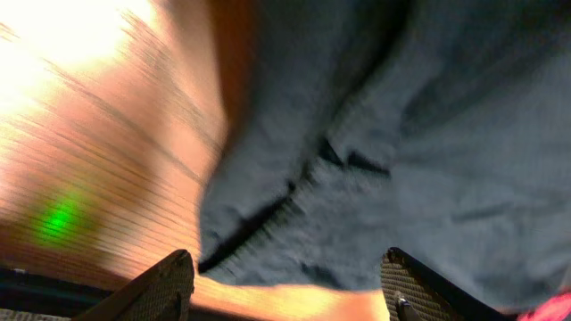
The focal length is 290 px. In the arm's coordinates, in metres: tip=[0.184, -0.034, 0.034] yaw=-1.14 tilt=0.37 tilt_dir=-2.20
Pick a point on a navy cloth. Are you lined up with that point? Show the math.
Navy cloth: at (401, 151)
Where the gripper would land: (266, 164)
Gap right in the image ≈ 0.064 m
Gap up in the image ≈ -0.001 m
Image right, in the arm's axes = (cos(yaw), sin(yaw)) = (cos(-1.14), sin(-1.14)) = (0.418, -0.909)
Image up, in the arm's axes = (-sin(yaw), cos(yaw)) = (0.909, 0.418)
Move = gap right × image right + gap up × image up = 0.064 × (0.418, -0.909) + (-0.001) × (0.909, 0.418) = (0.026, -0.059) m
Target = tip + move = (0.184, -0.034) + (0.026, -0.059) = (0.210, -0.093) m
Distance to move = √(0.026² + (-0.059)²) = 0.064 m
Lined up (within 0.02 m)? 0.064 ≥ 0.02, so no
